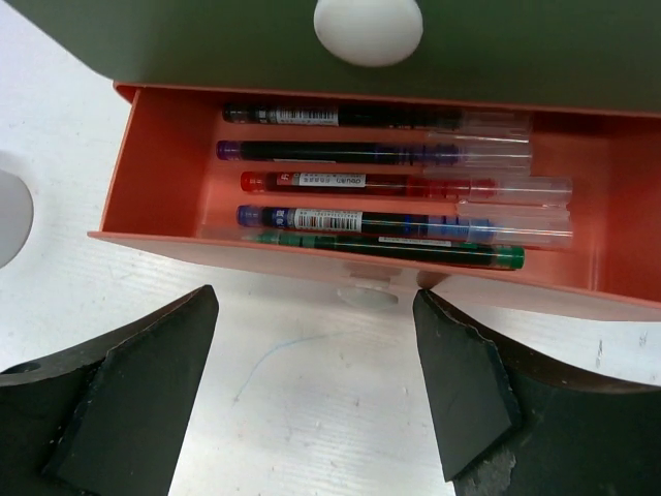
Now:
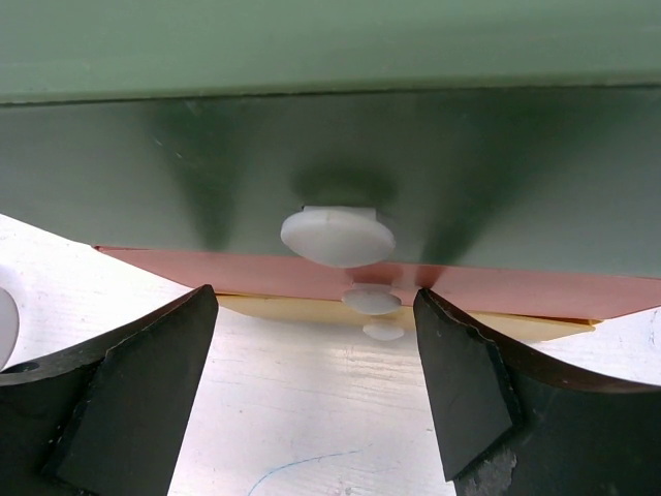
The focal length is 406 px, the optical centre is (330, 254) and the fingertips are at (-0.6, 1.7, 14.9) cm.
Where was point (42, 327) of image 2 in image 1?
[57, 212]
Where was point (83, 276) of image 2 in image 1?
[94, 165]
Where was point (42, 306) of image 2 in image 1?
[56, 193]
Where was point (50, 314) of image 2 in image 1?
[63, 200]
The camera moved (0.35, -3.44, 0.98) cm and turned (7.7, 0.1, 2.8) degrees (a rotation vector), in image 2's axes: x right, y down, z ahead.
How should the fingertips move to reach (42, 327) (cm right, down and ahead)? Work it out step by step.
Same point in image 1: (57, 212)
Lens distortion: small
Without the rotation = (57, 212) rotated by (-7.7, -0.1, -2.8) degrees = (56, 280)
Shift in y = 280 − 327 = -47 px
Pixels from centre = 280 − 254 = 26 px
Depth = (focal length × move down − pixels from centre × move ahead) ÷ shift = (406 × (-3.44) − 26 × 0.98) ÷ (-47) = (-1396.64 − 25.48) ÷ (-47) = -1422.12 ÷ (-47) = 30.3 cm
Right of the camera ≈ -21.8 cm
Down from the camera ≈ 5.5 cm
Offset = (right, down, depth) − fingertips = (-21.8, 5.5, 30.3) − (-0.6, 1.7, 14.9) = (-21.2, 3.8, 15.4) cm
Between the fingers? no
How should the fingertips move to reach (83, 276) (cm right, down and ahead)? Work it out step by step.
Same point in image 1: (94, 165)
Lens distortion: small
Without the rotation = (94, 165) rotated by (-7.7, -0.1, -2.8) degrees = (95, 232)
Shift in y = 232 − 276 = -44 px
Pixels from centre = 232 − 254 = -22 px
Depth = (focal length × move down − pixels from centre × move ahead) ÷ shift = (406 × (-3.44) − (-22) × 0.98) ÷ (-44) = (-1396.64 − (-21.56)) ÷ (-44) = -1375.08 ÷ (-44) = 31.3 cm
Right of the camera ≈ -19.3 cm
Down from the camera ≈ 1.7 cm
Offset = (right, down, depth) − fingertips = (-19.3, 1.7, 31.3) − (-0.6, 1.7, 14.9) = (-18.7, 0.0, 16.4) cm
Between the fingers? no
